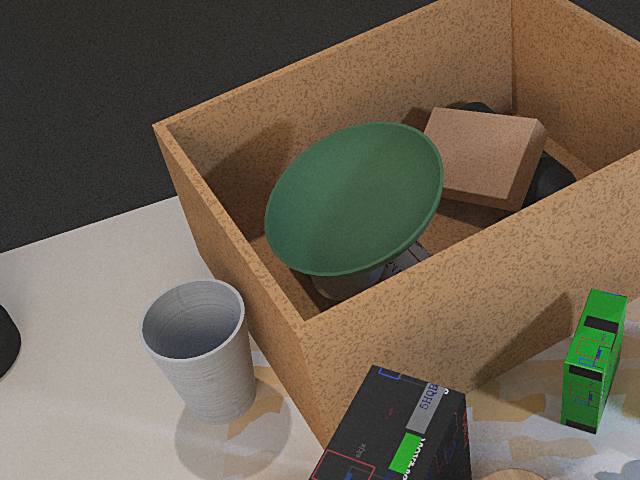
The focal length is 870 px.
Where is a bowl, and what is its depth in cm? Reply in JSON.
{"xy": [355, 200], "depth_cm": 75.1}
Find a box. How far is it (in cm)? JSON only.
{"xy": [593, 360], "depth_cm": 64.3}
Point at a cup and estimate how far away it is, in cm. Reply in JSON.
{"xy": [196, 332], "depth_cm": 76.6}
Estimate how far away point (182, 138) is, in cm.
80.8
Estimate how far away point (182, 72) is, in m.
2.670
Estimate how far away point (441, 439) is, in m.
0.525
